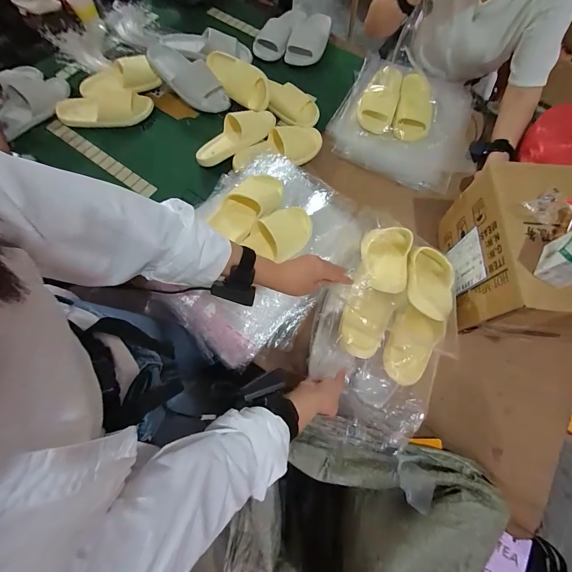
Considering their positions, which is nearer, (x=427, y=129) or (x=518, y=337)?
(x=518, y=337)

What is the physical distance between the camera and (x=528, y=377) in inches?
24.68

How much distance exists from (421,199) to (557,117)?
0.356 m

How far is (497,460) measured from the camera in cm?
57.8

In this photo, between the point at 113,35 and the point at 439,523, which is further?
the point at 113,35

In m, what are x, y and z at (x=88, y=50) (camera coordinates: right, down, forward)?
(-0.577, -0.695, 0.887)

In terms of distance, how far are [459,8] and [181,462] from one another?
1098 mm

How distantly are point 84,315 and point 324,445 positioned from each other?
480mm

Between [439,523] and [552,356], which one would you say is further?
[552,356]

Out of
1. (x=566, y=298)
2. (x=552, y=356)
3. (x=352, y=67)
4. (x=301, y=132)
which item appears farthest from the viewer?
(x=352, y=67)

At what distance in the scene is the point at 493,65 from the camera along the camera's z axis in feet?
2.683

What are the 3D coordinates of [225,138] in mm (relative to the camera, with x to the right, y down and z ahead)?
(-154, -386, 782)

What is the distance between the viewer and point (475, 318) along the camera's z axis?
567mm

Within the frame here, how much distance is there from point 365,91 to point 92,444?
93.9 centimetres

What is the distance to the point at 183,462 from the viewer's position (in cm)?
33.2

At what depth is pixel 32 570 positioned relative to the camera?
17.5cm

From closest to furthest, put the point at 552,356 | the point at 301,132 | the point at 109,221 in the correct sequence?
the point at 109,221, the point at 552,356, the point at 301,132

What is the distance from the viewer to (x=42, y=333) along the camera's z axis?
261 mm

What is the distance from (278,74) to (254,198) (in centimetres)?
52.1

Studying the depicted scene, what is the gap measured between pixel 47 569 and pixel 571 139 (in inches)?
43.11

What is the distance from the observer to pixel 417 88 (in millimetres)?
777

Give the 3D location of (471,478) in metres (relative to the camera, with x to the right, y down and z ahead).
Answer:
(0.324, 0.333, 0.533)

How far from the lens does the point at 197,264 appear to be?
404mm
